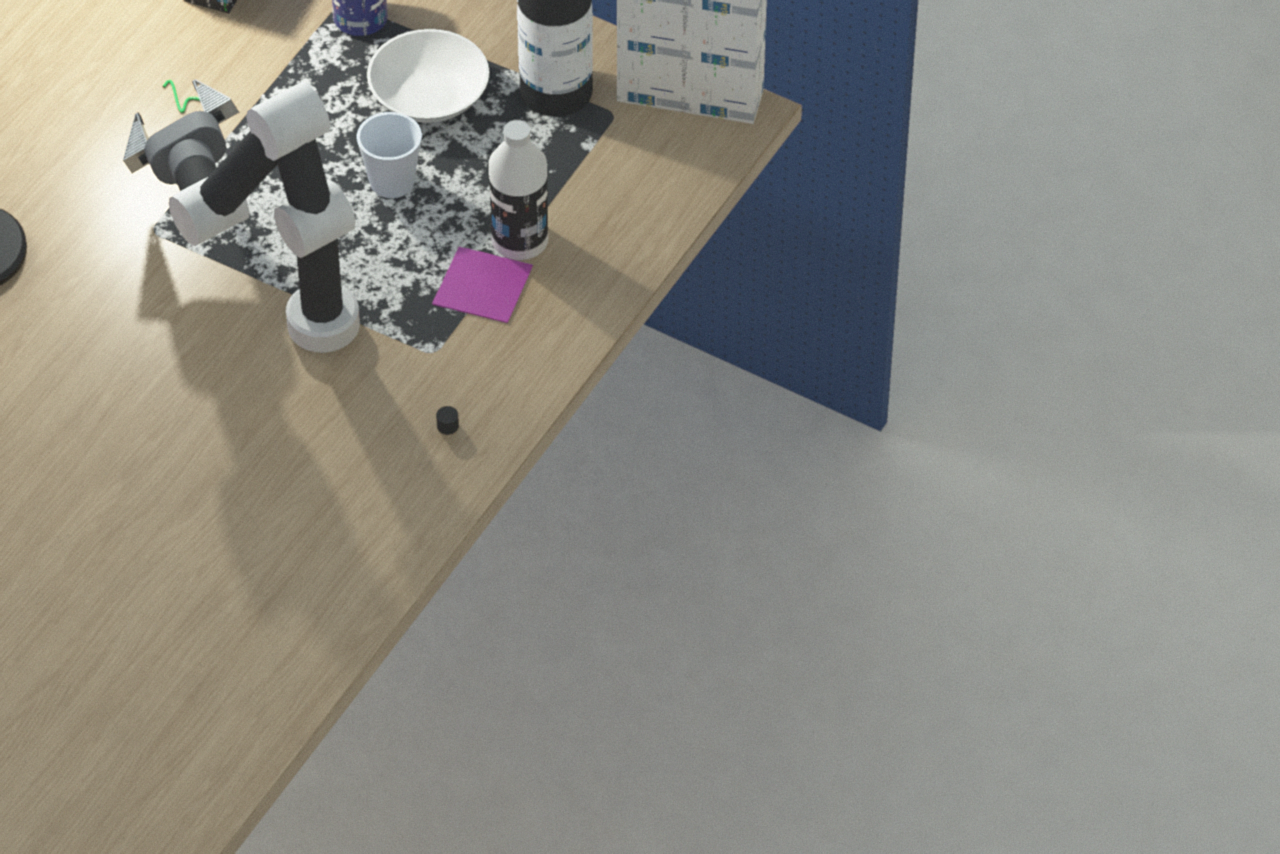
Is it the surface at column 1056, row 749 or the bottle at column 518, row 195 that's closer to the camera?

The nearer one is the bottle at column 518, row 195.

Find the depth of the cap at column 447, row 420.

About 4.93 m from the camera.

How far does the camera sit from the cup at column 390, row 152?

About 5.18 m from the camera.

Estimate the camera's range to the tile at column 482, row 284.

About 5.08 m from the camera.

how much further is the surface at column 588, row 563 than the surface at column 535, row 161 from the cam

My estimate is 0.96 m.

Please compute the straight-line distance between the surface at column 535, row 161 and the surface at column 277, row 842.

They're about 1.14 m apart.

